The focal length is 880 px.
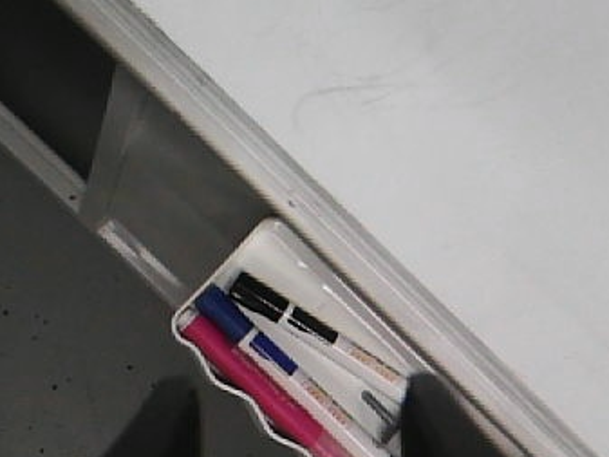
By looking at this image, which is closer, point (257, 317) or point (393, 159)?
point (393, 159)

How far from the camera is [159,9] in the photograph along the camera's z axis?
12.85 inches

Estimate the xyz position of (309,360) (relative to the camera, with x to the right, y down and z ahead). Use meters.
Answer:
(0.003, 0.072, 0.486)

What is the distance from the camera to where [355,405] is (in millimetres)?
493

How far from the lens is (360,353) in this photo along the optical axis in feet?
1.595

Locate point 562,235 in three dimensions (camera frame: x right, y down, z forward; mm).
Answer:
(91, 2, 310)

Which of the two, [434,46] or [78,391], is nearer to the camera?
[434,46]

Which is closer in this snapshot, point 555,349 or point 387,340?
point 555,349

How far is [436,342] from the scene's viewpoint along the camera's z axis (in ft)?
1.112

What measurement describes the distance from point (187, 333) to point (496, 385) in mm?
184

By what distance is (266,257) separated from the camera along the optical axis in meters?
0.483

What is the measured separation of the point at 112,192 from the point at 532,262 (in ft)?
1.273

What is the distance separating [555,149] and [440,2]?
0.207 feet

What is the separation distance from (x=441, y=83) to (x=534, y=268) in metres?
0.075

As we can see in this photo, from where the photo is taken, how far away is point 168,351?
3.724ft

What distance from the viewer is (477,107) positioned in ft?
0.994

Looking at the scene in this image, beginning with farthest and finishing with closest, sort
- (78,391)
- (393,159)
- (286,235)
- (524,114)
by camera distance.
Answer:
1. (78,391)
2. (286,235)
3. (393,159)
4. (524,114)

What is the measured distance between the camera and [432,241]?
0.328m

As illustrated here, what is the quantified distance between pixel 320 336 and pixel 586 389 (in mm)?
179

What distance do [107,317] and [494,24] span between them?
0.905m

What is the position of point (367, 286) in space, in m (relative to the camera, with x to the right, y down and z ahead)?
(0.024, 0.022, 0.338)

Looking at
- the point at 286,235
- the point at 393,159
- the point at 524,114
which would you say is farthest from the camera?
the point at 286,235

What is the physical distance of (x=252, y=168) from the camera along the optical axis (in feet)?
1.099
